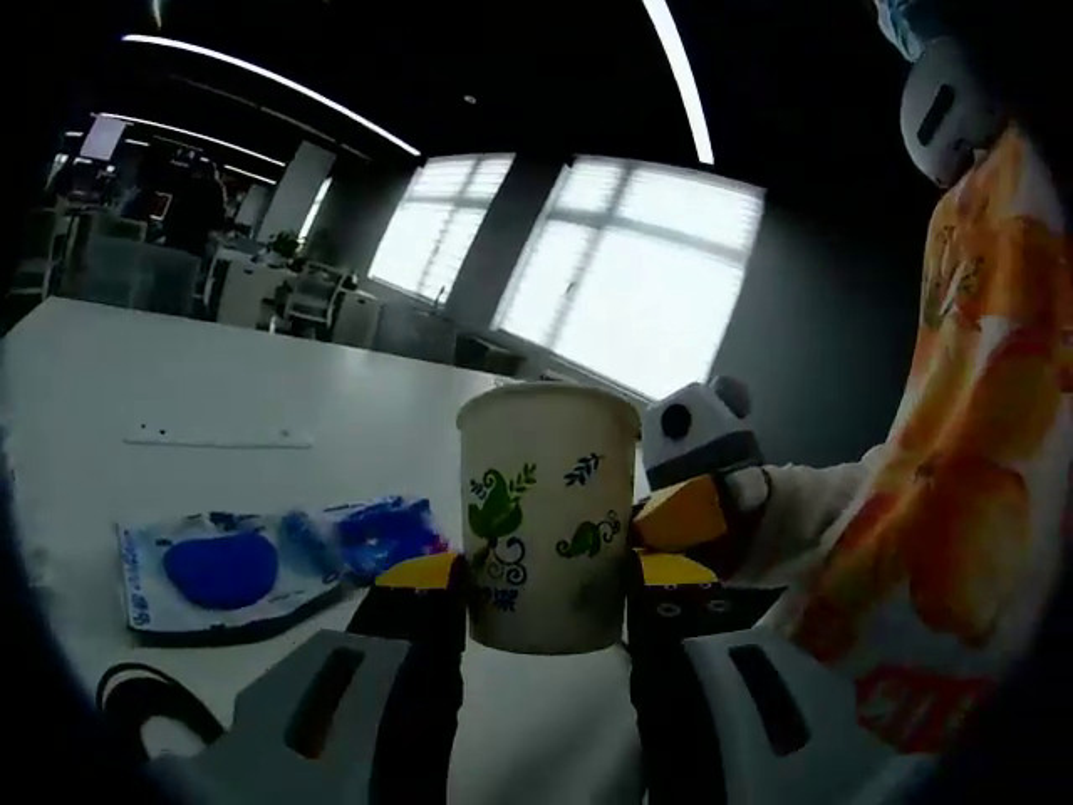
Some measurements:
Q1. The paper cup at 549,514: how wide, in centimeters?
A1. About 5.2 cm

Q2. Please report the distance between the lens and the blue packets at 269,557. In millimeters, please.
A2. About 205 mm

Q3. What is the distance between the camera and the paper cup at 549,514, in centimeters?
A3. About 9.2 cm

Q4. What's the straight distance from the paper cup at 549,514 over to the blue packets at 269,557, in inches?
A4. About 10.9 in

